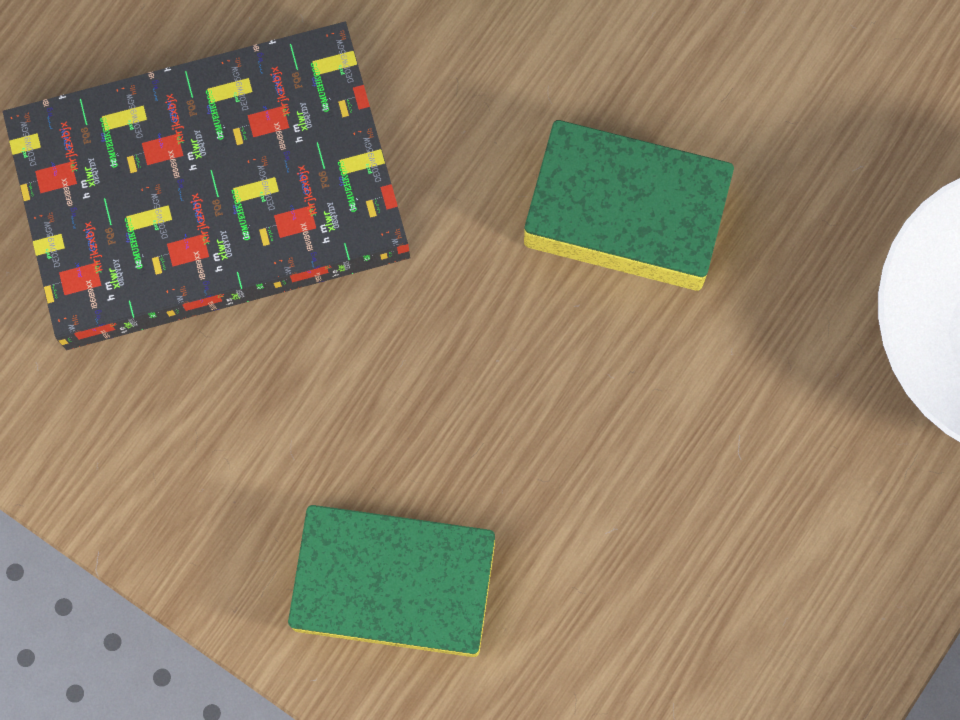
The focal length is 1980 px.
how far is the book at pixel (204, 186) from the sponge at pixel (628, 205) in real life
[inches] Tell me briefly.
The distance of the sponge at pixel (628, 205) from the book at pixel (204, 186) is about 9.9in.
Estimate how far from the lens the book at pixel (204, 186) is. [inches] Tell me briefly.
Seen from the camera, the book at pixel (204, 186) lies at a depth of 46.4in.
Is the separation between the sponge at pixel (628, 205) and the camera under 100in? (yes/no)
Yes
